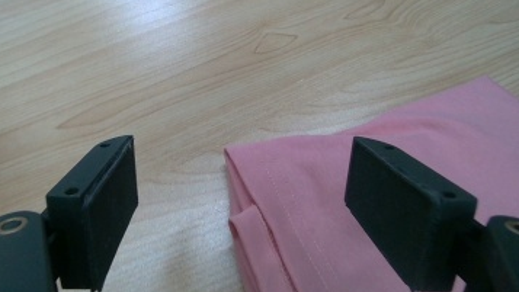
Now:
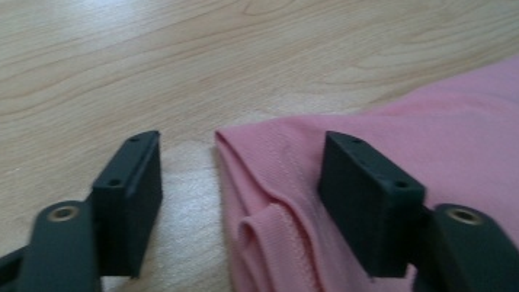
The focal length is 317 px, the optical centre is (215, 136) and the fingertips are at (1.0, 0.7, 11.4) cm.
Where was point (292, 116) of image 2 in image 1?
[285, 133]
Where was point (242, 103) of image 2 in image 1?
[249, 124]
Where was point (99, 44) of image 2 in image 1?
[147, 83]
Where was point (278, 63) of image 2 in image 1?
[279, 91]
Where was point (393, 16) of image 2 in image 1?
[380, 46]
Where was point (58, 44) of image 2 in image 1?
[119, 84]
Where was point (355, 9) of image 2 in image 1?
[348, 42]
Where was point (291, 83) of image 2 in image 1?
[288, 107]
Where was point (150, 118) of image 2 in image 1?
[182, 136]
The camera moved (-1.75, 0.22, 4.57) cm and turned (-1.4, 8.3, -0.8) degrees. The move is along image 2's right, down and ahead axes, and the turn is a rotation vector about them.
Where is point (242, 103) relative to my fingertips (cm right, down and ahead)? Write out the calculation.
Match in image 1: (249, 124)
Lens distortion: small
With the camera's turn undone = (249, 124) rotated by (1.4, -8.3, 0.8) degrees = (203, 116)
Disparity in x = 203 − 242 = -39 px
Pixels from centre = 203 − 215 = -12 px
Depth = (focal length × move right − pixels from centre × move ahead) ÷ disparity = (317 × (-1.75) − (-12) × 4.57) ÷ (-39) = (-554.75 − (-54.84)) ÷ (-39) = -499.91 ÷ (-39) = 12.8 cm
Right of the camera = (x − centre x) × depth ÷ focal length = (242 − 215) × 12.8 ÷ 317 = 1.1 cm
Down from the camera = (y − centre y) × depth ÷ focal length = (103 − 136) × 12.8 ÷ 317 = -1.3 cm
From the fingertips = (right, down, depth) − fingertips = (1.1, -1.3, 12.8) − (1.0, 0.7, 11.4) = (0.1, -2.0, 1.4) cm
Would the fingertips close on that exact spot? no
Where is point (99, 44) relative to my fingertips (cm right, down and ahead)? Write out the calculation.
Match in image 1: (147, 83)
Lens distortion: small
With the camera's turn undone = (147, 83) rotated by (1.4, -8.3, 0.8) degrees = (97, 71)
Disparity in y = 71 − 44 = 27 px
Pixels from centre = 71 − 136 = -65 px
Depth = (focal length × move down − pixels from centre × move ahead) ÷ disparity = (317 × 0.22 − (-65) × 4.57) ÷ 27 = (69.74 − (-297.05)) ÷ 27 = 366.79 ÷ 27 = 13.6 cm
Right of the camera = (x − centre x) × depth ÷ focal length = (99 − 215) × 13.6 ÷ 317 = -5.0 cm
Down from the camera = (y − centre y) × depth ÷ focal length = (44 − 136) × 13.6 ÷ 317 = -3.9 cm
From the fingertips = (right, down, depth) − fingertips = (-5.0, -3.9, 13.6) − (1.0, 0.7, 11.4) = (-6.0, -4.6, 2.2) cm
Would the fingertips close on that exact spot? no
